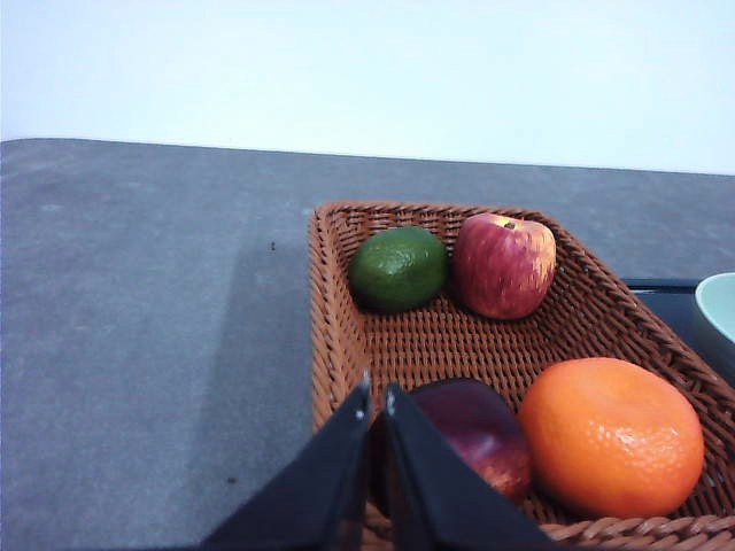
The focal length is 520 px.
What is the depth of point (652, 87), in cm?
71.9
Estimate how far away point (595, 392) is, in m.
0.230
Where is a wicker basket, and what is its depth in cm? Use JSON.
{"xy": [590, 315], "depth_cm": 33.8}
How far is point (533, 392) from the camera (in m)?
0.248
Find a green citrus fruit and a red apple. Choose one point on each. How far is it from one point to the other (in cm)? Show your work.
Green citrus fruit: pixel (399, 266), depth ≈ 34.3 cm
Red apple: pixel (503, 261), depth ≈ 34.1 cm
Offset in the image plane ≈ 6.8 cm
Depth offset = 34.3 − 34.1 = 0.2 cm
Distance = √(offset in the image plane² + depth offset²) = √(6.8² + 0.2²) = 6.8 cm
